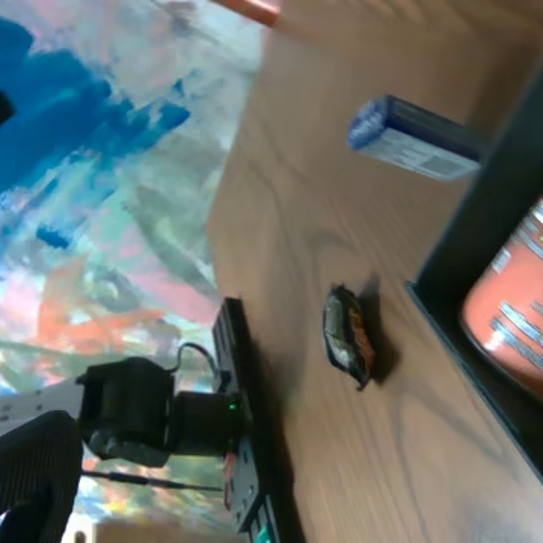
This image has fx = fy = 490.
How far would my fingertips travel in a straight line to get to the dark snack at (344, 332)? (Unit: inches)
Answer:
10.1
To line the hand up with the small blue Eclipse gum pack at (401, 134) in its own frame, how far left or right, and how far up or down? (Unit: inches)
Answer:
right 1.8, up 1.1
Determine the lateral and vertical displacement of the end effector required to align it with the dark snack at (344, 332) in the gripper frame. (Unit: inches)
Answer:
right 0.8, down 4.6
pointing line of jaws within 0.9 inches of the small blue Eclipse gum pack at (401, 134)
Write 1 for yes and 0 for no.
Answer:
0
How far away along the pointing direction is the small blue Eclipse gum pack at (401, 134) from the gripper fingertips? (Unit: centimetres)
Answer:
20.2
